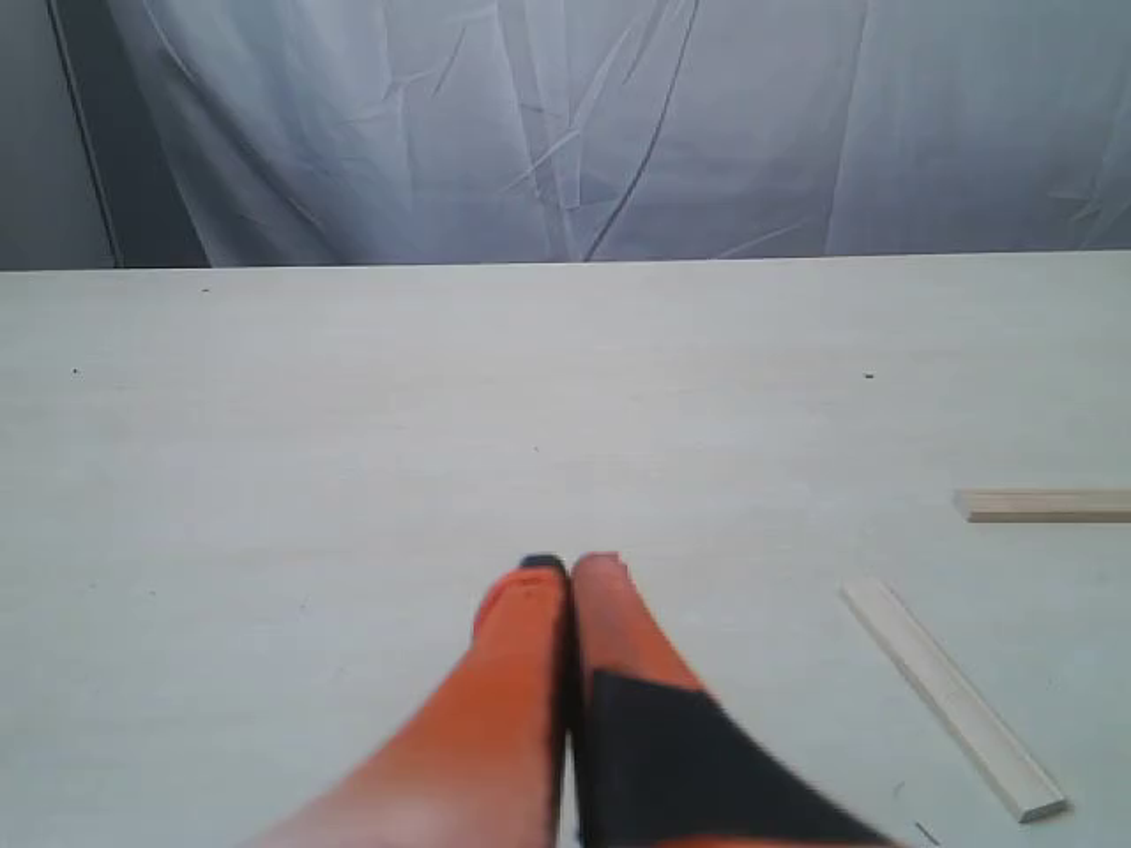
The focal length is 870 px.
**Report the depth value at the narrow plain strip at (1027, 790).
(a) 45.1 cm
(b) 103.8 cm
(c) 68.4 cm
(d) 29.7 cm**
d

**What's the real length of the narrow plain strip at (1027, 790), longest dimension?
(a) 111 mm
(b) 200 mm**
a

